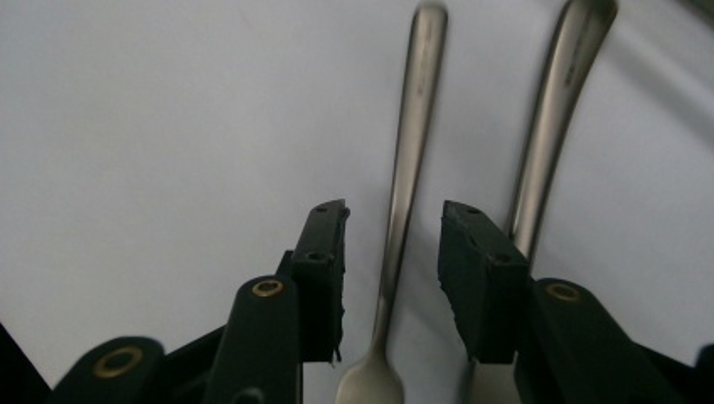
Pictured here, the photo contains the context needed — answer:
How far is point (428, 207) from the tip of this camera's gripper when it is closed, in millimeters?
23

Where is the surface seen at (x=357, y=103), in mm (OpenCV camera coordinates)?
(0, -36, 135)

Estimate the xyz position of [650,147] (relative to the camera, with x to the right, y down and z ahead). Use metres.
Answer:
(0.100, -0.019, 0.123)

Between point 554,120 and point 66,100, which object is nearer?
point 554,120

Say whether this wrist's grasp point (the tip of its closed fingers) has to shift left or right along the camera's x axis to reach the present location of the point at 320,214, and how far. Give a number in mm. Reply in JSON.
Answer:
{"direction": "left", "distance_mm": 18}

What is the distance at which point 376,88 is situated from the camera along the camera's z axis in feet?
0.443

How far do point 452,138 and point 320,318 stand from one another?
0.274ft

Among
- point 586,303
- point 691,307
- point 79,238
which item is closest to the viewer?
point 586,303

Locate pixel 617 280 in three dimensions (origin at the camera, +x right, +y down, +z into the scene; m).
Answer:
(0.086, 0.026, 0.119)

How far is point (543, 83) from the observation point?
0.126m

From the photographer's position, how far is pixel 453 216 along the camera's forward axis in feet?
0.299

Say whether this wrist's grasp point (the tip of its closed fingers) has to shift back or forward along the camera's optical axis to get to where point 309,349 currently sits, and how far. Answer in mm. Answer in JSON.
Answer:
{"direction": "back", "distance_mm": 37}

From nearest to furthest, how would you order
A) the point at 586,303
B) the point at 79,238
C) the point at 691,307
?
the point at 586,303, the point at 691,307, the point at 79,238

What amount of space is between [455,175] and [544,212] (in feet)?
0.106

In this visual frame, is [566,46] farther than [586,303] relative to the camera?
Yes

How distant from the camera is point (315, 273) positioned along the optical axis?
7.2 centimetres

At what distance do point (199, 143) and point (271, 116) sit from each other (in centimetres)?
3.0

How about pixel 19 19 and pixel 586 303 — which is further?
pixel 19 19

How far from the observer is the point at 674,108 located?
124 millimetres

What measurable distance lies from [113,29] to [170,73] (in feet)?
0.108

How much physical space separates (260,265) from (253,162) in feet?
0.125

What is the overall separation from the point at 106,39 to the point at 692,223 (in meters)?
0.227

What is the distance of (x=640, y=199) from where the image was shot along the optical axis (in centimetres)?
12.2

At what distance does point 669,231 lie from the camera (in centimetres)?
11.9

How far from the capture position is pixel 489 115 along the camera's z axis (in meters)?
0.130

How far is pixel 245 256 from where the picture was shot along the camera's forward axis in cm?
13.3

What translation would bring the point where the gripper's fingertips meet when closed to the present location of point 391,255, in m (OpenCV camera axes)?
(0.003, 0.012, 0.015)
